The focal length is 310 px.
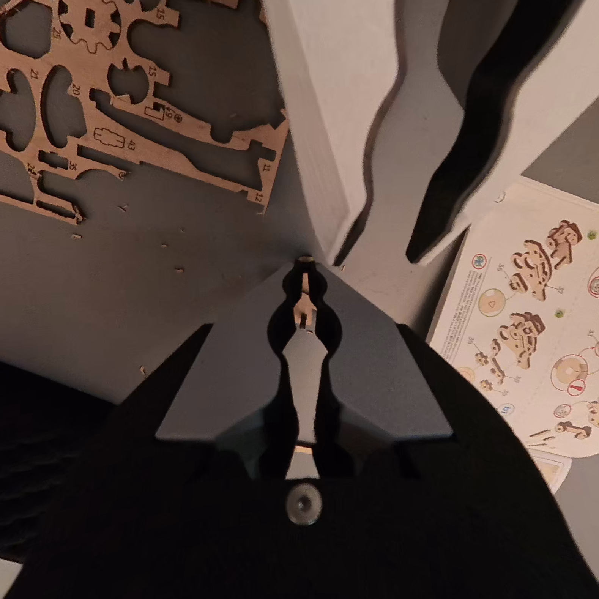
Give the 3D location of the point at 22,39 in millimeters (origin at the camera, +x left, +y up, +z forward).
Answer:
(112, 105, 124)

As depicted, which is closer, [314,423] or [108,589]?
[108,589]

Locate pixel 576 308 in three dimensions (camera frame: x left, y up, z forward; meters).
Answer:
(-0.151, -0.005, 0.161)

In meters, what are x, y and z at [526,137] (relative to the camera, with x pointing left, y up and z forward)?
(-0.047, 0.034, 0.061)

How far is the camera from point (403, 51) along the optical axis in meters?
0.13

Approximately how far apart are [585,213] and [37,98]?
0.26 metres

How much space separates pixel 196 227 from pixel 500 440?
144 mm

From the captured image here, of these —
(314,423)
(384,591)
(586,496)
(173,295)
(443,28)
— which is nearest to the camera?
(384,591)

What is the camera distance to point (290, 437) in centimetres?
19.6

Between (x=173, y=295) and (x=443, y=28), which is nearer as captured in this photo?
(x=443, y=28)

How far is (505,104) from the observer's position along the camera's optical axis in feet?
0.19

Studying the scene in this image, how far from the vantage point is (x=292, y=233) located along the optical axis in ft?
0.51

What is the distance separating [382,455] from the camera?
0.06 meters

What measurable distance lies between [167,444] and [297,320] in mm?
105

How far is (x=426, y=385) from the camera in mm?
75

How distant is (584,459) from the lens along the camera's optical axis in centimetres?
20.8

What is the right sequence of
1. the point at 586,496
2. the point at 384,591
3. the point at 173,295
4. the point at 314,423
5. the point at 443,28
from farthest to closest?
the point at 586,496 → the point at 314,423 → the point at 173,295 → the point at 443,28 → the point at 384,591

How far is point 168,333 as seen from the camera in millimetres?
172

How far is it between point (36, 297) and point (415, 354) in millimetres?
186

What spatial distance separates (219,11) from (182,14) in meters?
0.01

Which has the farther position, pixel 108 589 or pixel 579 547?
pixel 579 547

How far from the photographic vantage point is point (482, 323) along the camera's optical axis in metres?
0.16

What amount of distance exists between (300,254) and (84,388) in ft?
0.48
